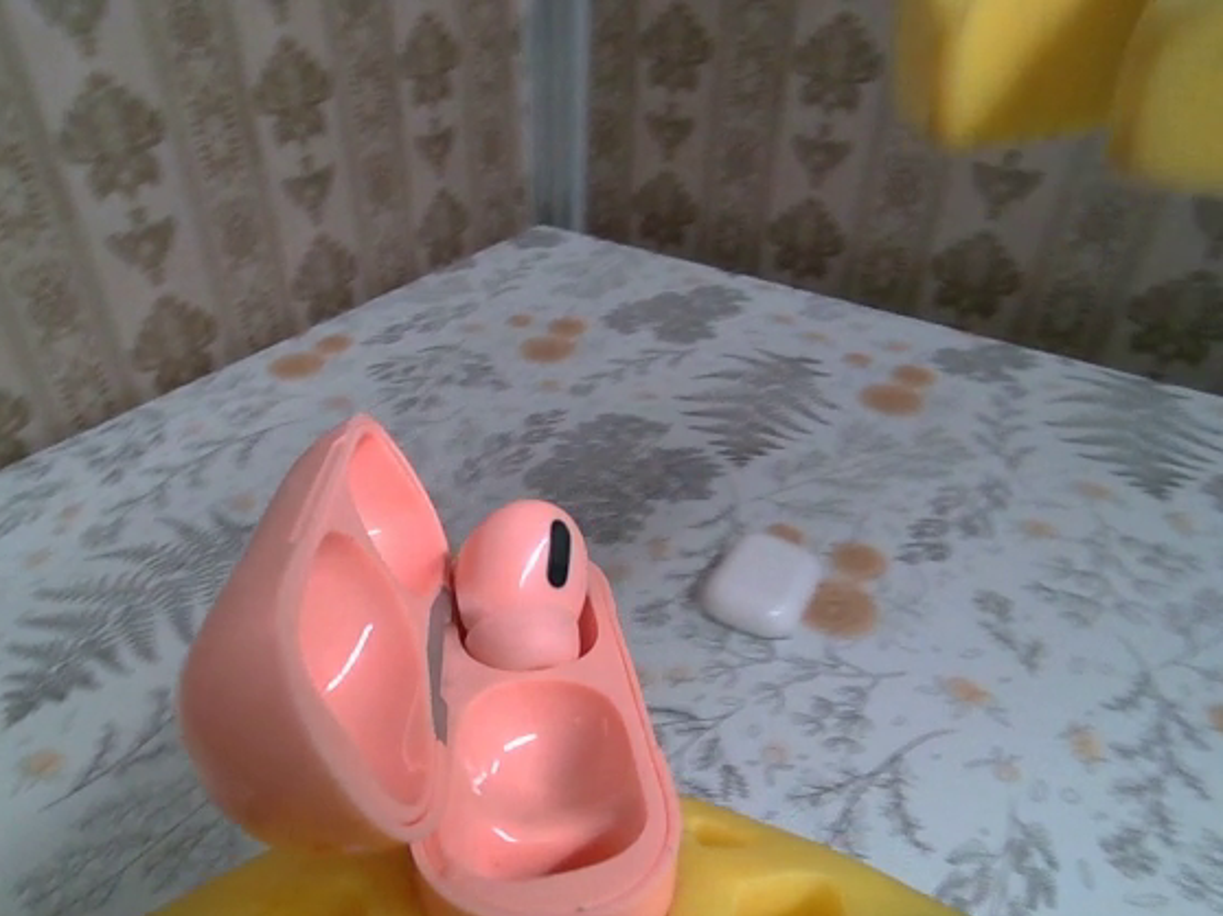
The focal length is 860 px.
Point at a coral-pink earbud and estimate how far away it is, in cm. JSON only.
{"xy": [524, 564], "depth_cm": 8.9}
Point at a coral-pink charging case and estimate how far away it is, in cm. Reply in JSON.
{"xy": [538, 820], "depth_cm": 7.3}
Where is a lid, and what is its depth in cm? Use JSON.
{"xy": [314, 746], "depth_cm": 5.3}
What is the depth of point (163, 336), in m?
0.586
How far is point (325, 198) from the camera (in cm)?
65.5
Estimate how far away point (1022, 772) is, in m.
0.332
